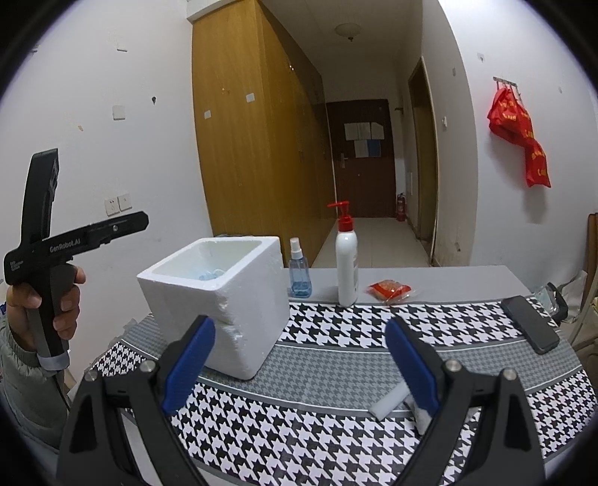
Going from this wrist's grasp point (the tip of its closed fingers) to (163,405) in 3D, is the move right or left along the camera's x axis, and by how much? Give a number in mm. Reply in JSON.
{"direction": "left", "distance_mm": 47}

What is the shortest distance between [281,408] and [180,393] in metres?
0.23

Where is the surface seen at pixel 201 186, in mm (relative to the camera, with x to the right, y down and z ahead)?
(-741, -515, 1567)

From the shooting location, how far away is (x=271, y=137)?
1.35 m

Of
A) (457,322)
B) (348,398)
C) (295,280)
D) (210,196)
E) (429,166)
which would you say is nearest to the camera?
(348,398)

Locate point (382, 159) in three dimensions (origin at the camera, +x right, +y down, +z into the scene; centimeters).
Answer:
(136.6, -156.3, 338.3)

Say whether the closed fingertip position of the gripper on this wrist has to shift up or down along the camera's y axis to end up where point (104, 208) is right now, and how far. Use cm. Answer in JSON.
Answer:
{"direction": "up", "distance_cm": 27.0}

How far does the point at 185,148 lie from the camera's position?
4.459ft

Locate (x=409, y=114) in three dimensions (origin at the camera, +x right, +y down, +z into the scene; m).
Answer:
(1.418, -1.808, 2.297)

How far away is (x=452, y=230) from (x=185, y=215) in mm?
1965

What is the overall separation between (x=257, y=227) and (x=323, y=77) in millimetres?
3250

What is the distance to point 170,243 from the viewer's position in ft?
4.29

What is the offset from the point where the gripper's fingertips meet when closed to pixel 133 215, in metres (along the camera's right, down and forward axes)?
(-0.153, -0.073, 0.039)

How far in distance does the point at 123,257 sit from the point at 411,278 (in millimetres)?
1299

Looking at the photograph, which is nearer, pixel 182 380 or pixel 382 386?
pixel 182 380

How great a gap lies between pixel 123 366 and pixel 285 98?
6.498 ft

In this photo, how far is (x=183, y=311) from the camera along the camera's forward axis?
26.9cm

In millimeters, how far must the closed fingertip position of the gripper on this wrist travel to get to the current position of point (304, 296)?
368

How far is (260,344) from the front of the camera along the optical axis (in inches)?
12.45

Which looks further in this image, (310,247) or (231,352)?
(310,247)

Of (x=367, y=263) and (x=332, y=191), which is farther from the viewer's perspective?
(x=332, y=191)

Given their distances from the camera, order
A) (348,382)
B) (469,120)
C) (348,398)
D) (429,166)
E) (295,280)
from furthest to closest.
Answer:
(429,166) > (469,120) > (295,280) > (348,382) > (348,398)

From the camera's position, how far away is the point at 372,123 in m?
3.18

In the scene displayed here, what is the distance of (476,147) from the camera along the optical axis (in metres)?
0.90

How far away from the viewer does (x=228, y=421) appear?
227mm

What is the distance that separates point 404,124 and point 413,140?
61.2 centimetres

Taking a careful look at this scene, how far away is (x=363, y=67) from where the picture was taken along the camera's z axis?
2721 mm
